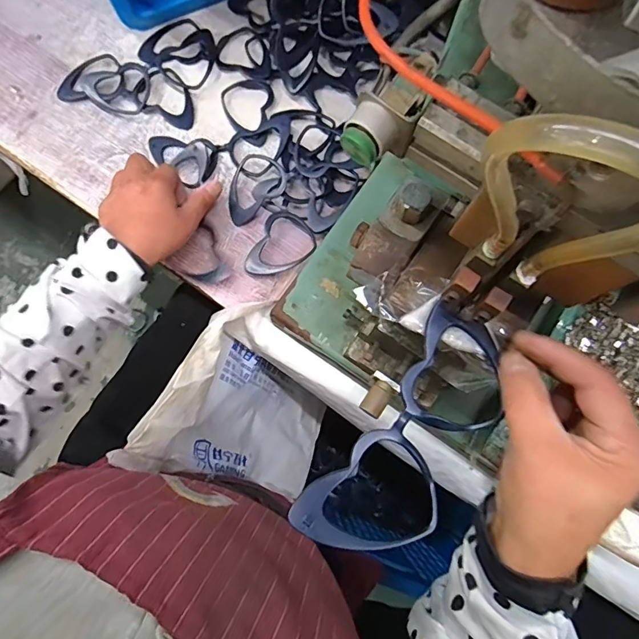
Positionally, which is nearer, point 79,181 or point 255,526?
point 255,526

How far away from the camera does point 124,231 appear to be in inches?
15.61

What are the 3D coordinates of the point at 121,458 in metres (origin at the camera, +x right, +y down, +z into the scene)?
(-0.166, 0.117, 0.381)

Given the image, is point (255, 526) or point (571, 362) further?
point (255, 526)

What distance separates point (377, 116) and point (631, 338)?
321 mm

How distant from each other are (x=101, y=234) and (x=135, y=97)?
0.21 m

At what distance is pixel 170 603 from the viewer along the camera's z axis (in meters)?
0.23

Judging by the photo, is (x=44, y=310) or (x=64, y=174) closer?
(x=44, y=310)

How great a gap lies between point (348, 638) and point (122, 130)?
0.51m

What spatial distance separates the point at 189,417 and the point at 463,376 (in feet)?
0.83

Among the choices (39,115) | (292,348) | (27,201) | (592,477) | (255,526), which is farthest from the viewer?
(27,201)

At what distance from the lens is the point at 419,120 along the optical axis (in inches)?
7.60

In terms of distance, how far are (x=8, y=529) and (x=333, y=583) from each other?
8.81 inches

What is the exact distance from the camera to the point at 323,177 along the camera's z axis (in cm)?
48.0

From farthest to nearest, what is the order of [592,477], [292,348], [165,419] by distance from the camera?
[292,348]
[165,419]
[592,477]

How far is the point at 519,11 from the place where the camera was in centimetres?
12.5

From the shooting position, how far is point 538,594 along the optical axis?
0.719ft

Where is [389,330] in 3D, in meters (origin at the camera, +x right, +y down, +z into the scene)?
(0.050, 0.008, 0.328)

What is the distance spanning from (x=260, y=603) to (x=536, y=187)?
0.26 m

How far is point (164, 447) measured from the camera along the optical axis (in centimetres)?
40.9

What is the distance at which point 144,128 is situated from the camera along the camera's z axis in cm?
49.4

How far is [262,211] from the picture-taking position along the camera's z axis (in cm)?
47.8

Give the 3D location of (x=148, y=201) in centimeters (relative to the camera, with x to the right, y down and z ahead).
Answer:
(-15.3, -10.5, 40.7)
